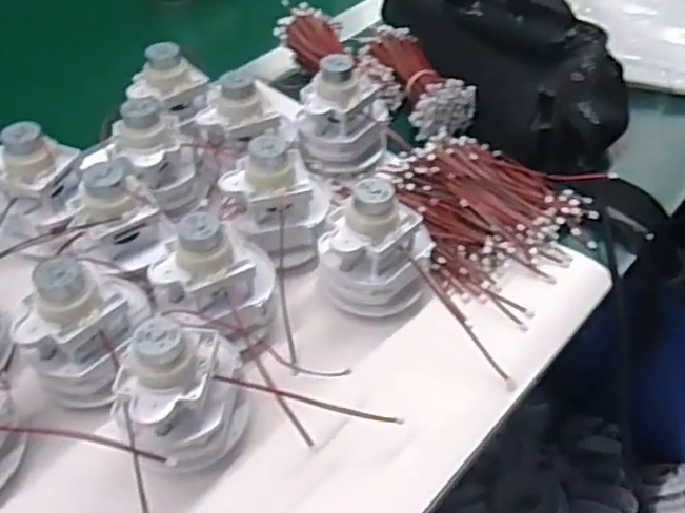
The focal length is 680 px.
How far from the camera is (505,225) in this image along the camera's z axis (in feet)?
1.572

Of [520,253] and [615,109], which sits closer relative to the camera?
[520,253]

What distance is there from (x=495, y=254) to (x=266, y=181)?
16.2 cm

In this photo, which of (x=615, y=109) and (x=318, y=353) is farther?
(x=615, y=109)

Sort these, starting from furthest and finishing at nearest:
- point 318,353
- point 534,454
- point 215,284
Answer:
point 534,454
point 318,353
point 215,284

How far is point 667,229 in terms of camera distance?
93.1 cm

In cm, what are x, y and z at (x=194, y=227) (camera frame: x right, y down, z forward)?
(-8.2, -1.6, 37.2)

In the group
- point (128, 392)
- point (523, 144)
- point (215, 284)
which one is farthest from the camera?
point (523, 144)

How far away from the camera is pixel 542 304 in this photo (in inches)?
17.35

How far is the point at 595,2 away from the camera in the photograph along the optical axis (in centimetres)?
68.5

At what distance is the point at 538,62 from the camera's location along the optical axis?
52.5 centimetres

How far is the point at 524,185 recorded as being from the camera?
50.7cm

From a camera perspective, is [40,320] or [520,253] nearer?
[40,320]

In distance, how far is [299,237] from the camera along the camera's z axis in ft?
1.492

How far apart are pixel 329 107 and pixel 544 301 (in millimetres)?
206

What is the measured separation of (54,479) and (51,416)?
41 mm

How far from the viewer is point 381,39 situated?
23.61 inches

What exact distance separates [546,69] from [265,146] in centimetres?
24.7

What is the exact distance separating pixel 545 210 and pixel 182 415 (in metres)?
0.292

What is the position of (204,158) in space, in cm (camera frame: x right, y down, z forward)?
(-10.4, -7.4, 51.0)

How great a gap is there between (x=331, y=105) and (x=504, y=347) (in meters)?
0.215

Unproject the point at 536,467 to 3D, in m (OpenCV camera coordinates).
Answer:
(0.208, 0.227, 0.727)

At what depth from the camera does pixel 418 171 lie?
0.516 m
